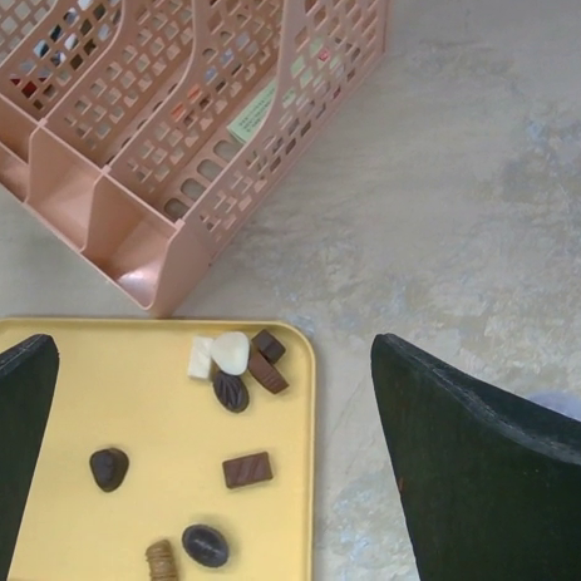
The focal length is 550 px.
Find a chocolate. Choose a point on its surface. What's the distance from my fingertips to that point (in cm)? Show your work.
Where the fingertips would meet: at (212, 344), depth: about 15.0 cm
Chocolate: at (246, 471), depth: about 40.5 cm
Ahead = object depth - fingertip depth = 40.5 - 15.0 = 25.5 cm
Right of the fingertips: about 2.2 cm
Down from the fingertips: about 12.0 cm
Total distance = sqrt(ahead^2 + right^2 + down^2) = sqrt(25.5^2 + 2.2^2 + 12.0^2) = 28.3 cm
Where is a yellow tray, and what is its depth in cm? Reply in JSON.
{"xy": [132, 405], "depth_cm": 45.2}
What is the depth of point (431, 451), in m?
0.11
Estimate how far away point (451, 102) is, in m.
0.47
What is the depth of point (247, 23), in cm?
44.8
